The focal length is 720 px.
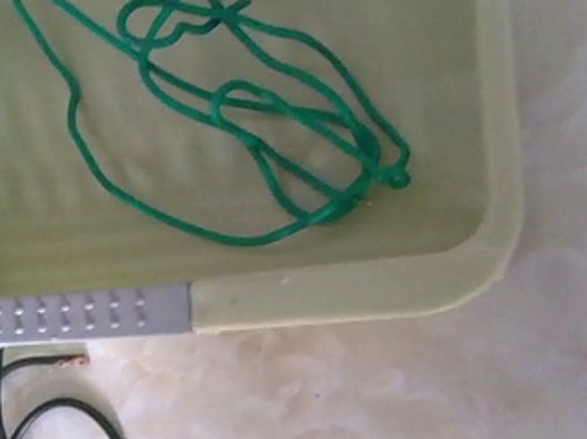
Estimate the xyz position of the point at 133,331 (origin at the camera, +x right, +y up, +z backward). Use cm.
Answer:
(-3.3, -2.3, -14.7)

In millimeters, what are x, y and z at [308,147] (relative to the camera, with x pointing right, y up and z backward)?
(5, 22, -229)

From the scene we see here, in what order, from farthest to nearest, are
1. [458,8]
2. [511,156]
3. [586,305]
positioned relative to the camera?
[458,8] > [586,305] > [511,156]

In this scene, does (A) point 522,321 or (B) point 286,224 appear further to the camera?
(B) point 286,224

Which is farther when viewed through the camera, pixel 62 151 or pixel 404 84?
pixel 62 151

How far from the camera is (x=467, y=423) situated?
198 mm

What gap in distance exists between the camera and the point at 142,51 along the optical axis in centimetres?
23.3

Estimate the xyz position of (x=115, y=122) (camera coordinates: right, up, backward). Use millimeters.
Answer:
(-63, 34, -256)

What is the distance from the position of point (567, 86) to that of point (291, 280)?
0.381ft

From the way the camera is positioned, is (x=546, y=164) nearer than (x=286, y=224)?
Yes

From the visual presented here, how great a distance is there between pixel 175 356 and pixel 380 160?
0.303 feet

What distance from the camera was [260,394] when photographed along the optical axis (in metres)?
0.221

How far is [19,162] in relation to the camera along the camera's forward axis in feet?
0.879

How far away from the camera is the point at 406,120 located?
0.218m

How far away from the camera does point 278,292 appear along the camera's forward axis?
13.7 cm

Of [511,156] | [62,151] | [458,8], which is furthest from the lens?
[62,151]

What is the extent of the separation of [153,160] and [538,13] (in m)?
0.131

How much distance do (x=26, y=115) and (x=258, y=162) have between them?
101mm

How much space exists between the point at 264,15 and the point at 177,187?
64 mm

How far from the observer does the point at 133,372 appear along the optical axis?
0.238 m

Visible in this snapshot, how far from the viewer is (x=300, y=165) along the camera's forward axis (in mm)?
228

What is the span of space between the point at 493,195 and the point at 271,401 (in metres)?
0.119

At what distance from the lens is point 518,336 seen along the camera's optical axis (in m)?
0.198
